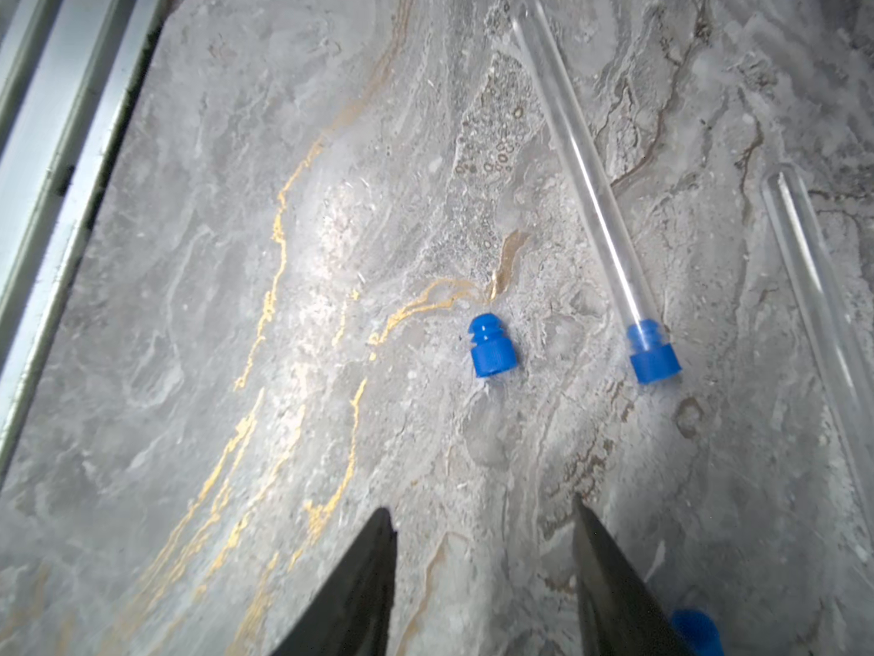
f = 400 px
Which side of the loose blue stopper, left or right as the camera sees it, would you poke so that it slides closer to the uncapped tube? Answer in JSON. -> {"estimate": "left"}
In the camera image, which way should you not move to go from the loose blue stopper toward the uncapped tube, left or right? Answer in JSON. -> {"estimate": "left"}
